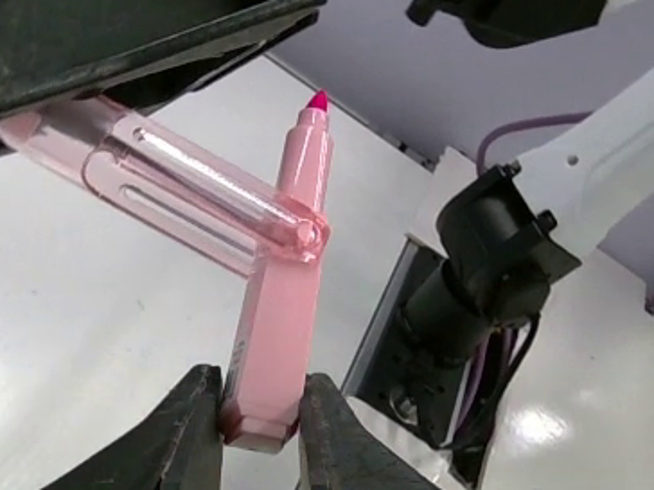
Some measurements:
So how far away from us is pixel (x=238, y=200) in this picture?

13.9 cm

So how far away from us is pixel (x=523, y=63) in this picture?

72.5 cm

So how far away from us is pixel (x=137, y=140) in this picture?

13.2 cm

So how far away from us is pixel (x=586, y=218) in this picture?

43.6 cm

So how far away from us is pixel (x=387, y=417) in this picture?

47.7 cm

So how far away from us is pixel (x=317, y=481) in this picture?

8.5 cm

